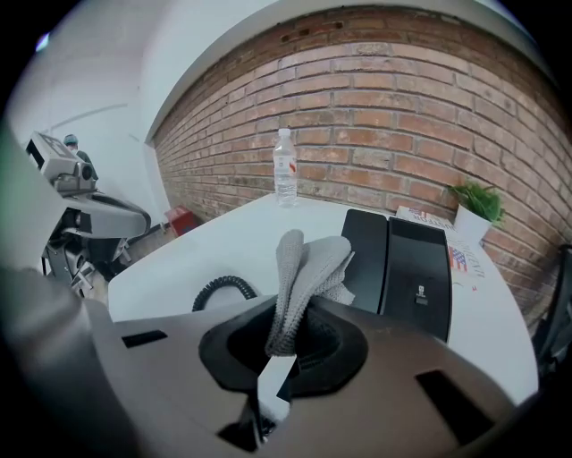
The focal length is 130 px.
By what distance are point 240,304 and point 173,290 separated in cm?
17.5

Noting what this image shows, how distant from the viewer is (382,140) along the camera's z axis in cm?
29.4

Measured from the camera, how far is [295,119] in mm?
390

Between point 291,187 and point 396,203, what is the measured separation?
0.33 metres

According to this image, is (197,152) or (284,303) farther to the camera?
(197,152)

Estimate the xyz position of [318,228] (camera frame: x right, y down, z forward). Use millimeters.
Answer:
(75, 1, 313)

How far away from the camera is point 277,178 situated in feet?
1.24

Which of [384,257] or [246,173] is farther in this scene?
[246,173]

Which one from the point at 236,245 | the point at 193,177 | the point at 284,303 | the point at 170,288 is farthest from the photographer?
the point at 193,177

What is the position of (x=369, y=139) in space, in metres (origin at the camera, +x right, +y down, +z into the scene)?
(0.236, -0.254, 0.310)

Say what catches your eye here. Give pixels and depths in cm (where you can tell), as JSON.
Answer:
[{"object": "black desk telephone", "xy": [419, 269]}, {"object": "black coiled cord", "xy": [226, 280]}, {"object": "grey knitted cloth", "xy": [304, 267], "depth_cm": 10.5}]

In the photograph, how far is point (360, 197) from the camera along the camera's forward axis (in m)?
0.40

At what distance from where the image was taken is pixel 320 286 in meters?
0.09

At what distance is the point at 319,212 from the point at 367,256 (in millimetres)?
288

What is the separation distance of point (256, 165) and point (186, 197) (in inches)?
44.13

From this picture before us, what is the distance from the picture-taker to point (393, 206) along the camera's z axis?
353 millimetres

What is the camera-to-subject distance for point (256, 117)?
1.496 ft

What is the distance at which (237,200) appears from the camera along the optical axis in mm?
749
